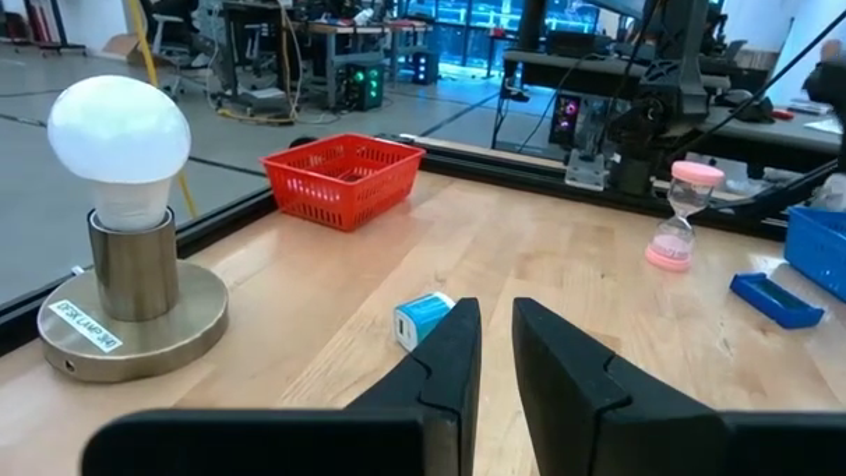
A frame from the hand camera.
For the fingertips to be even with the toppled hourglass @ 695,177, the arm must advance 30.1 centimetres.
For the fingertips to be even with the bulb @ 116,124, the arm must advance 11.5 centimetres.
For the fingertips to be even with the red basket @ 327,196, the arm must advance 31.4 centimetres.
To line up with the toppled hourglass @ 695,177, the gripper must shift right.
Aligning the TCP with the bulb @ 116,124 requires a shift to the left.
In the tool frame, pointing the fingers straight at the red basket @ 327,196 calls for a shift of 12.7 centimetres to the left and 5.6 centimetres down.
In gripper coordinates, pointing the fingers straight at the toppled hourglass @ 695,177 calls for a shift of 20.9 centimetres to the right and 3.5 centimetres down.
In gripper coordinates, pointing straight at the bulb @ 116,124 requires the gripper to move up.
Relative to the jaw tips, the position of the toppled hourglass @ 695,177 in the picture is higher.
